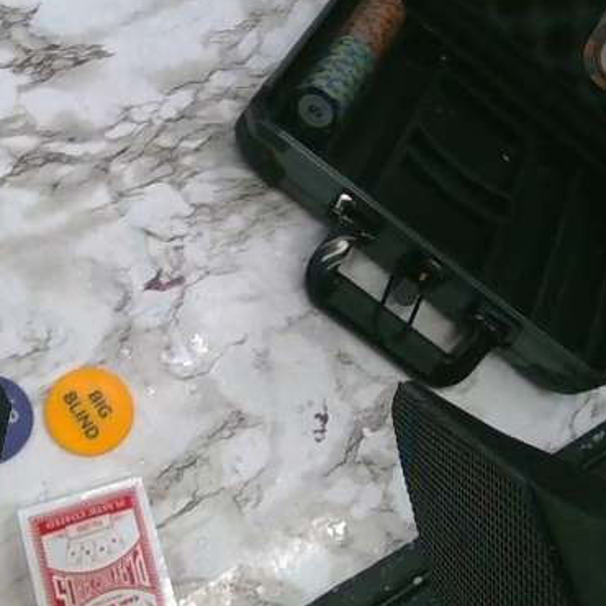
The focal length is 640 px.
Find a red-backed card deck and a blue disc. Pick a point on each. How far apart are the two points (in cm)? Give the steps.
Red-backed card deck: pixel (104, 593), depth ≈ 31.5 cm
Blue disc: pixel (23, 416), depth ≈ 34.3 cm
Difference in the image plane ≈ 9.6 cm
Depth difference = 34.3 − 31.5 = 2.8 cm
Total distance = √(difference in the image plane² + depth difference²) = √(9.6² + 2.8²) = 10.0 cm
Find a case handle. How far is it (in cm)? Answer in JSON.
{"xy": [338, 297], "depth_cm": 42.4}
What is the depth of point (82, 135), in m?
0.413
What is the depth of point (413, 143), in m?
0.508
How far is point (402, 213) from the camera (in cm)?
47.6
